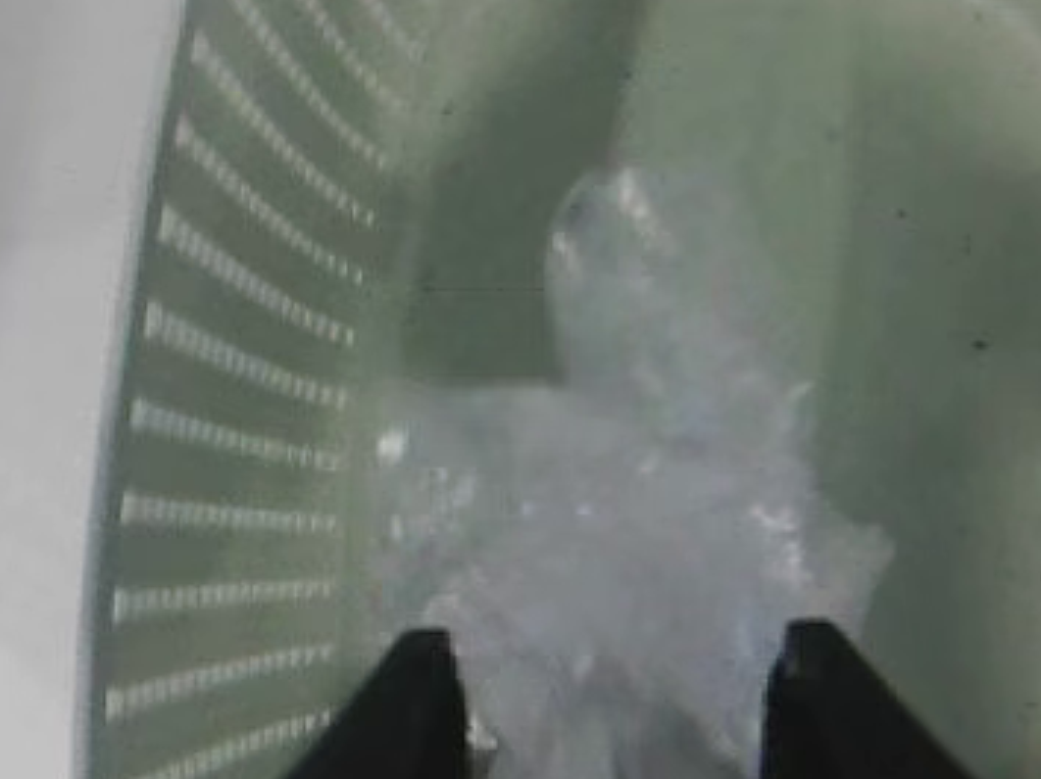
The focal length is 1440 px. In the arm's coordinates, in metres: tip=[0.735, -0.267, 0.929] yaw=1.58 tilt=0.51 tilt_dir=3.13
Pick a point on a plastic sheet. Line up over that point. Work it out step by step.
Plastic sheet: pixel (630, 512)
Going straight down, the gripper lands at: (588, 577)
Error right in the picture ≈ 0.008 m
Error up in the picture ≈ 0.011 m
Picture right, in the arm's axes = (cos(yaw), sin(yaw)) = (cos(1.58), sin(1.58)) = (-0.009, 1.000)
Picture up, in the arm's axes = (-sin(yaw), cos(yaw)) = (-1.000, -0.009)
Move = error right × picture right + error up × picture up = 0.008 × (-0.009, 1.000) + 0.011 × (-1.000, -0.009) = (-0.011, 0.008) m
New position = tip + move = (0.735, -0.267) + (-0.011, 0.008) = (0.724, -0.259) m
Distance to move = √((-0.011)² + 0.008²) = 0.014 m
Lined up already (within 0.02 m)? 0.014 < 0.02, so yes
